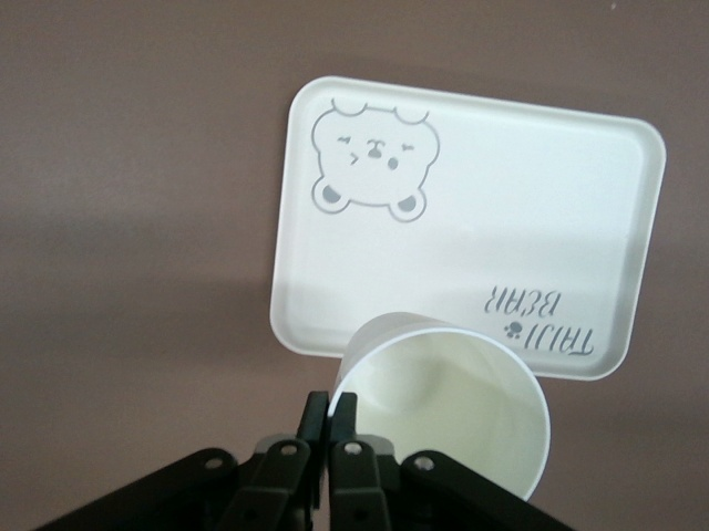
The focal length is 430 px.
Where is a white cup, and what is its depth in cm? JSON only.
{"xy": [441, 387], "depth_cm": 22.1}
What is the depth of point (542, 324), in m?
0.372
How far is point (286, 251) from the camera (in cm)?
35.1
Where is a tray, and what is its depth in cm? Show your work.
Pixel: (483, 215)
Edge pixels: (281, 211), (646, 251)
Span in the image = sqrt((646 - 281)**2 + (251 - 211)**2) = 367 px
Actual span ~ 31.4 cm
Depth = focal length * actual span / span in the image = 430 * 31.4 / 367 = 36.8 cm
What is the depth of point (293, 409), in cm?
37.2
